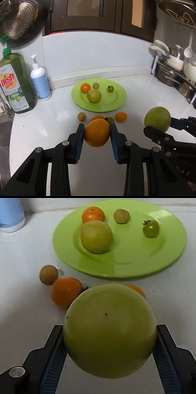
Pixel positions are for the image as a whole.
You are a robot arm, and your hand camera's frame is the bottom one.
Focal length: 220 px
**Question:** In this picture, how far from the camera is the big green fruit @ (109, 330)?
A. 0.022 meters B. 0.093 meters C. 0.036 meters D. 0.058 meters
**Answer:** B

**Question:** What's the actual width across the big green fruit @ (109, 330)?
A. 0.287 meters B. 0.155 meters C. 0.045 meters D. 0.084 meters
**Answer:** C

